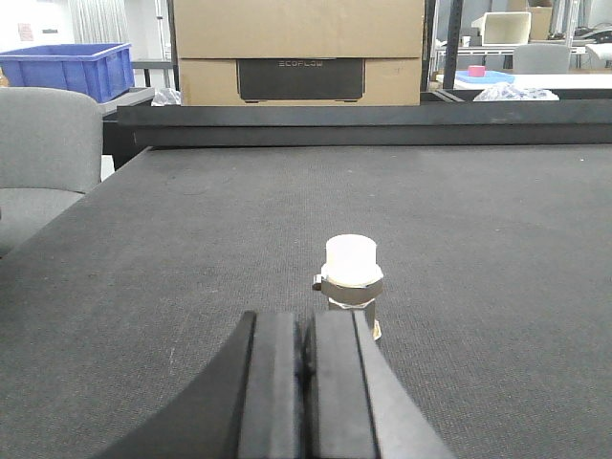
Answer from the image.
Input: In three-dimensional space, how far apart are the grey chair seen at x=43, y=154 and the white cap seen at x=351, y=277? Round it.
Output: 100 cm.
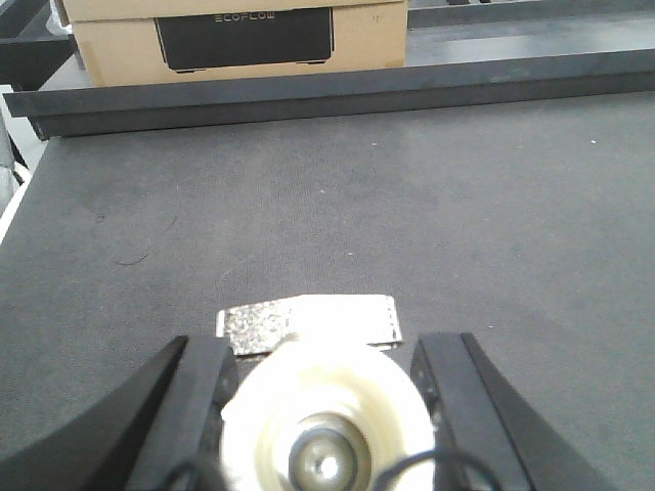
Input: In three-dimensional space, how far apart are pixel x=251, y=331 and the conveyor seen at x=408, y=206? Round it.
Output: 54 cm.
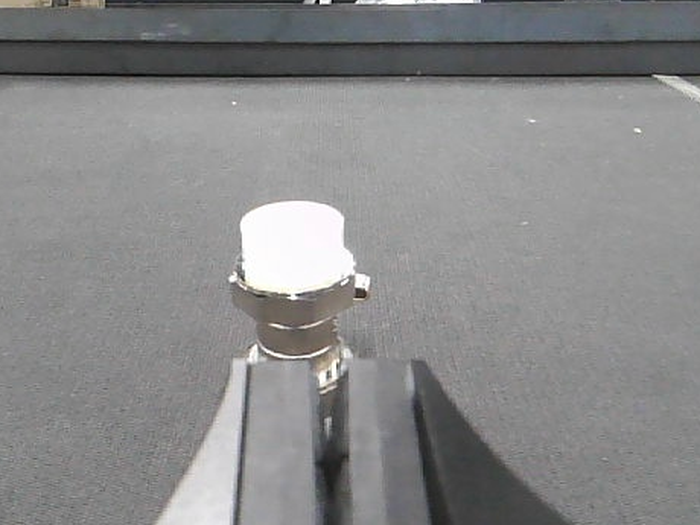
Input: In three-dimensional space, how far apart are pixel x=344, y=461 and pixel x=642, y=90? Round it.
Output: 80 cm.
